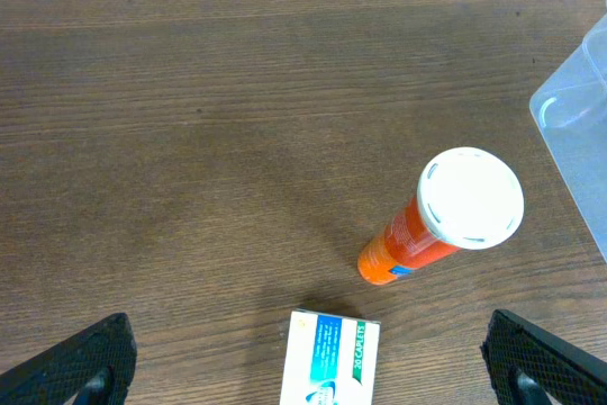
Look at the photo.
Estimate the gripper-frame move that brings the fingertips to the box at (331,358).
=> 0.4 inches to the right / 3.6 inches down / 2.8 inches forward
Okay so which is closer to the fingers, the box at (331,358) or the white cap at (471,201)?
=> the white cap
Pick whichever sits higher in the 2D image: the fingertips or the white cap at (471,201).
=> the white cap at (471,201)
